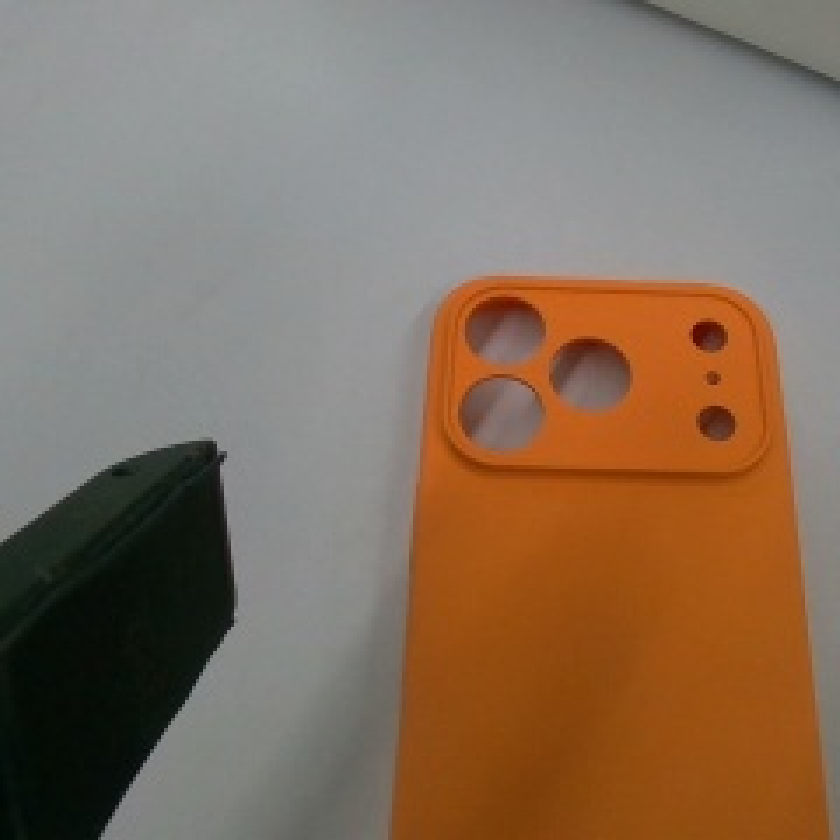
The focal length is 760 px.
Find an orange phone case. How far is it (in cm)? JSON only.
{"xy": [607, 715], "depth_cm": 13.6}
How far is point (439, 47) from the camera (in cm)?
20.9
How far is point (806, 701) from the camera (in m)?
0.139
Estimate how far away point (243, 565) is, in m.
0.155
